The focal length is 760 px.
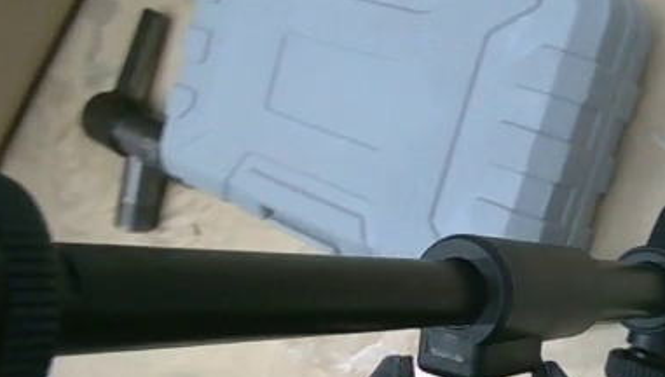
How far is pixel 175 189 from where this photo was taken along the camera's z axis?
16.87 inches

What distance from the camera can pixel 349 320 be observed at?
9.8 centimetres

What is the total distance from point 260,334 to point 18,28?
1.458 feet

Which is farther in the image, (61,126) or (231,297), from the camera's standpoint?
(61,126)

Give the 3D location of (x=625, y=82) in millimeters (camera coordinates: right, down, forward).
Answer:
(94, -35, 238)

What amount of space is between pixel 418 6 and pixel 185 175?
135 millimetres

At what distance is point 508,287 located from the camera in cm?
11.7

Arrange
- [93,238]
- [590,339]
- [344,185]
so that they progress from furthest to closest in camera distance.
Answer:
1. [93,238]
2. [344,185]
3. [590,339]

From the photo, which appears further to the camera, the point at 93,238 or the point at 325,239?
the point at 93,238

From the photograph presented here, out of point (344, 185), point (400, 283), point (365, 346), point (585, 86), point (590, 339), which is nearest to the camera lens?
point (400, 283)

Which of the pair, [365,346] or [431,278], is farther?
[365,346]

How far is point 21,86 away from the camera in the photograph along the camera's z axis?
51.6 cm

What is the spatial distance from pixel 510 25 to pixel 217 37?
0.142 m

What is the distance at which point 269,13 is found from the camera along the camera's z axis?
0.321 m

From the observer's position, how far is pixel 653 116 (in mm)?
254

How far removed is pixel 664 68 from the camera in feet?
0.832

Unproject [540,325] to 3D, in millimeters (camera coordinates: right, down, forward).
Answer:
(36, 23, 126)

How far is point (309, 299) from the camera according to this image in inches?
3.64

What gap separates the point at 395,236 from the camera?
266 mm

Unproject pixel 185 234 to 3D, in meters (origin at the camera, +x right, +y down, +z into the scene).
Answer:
(-0.075, 0.025, 0.420)

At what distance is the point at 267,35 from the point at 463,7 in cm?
9.3

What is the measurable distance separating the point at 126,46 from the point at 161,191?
94mm
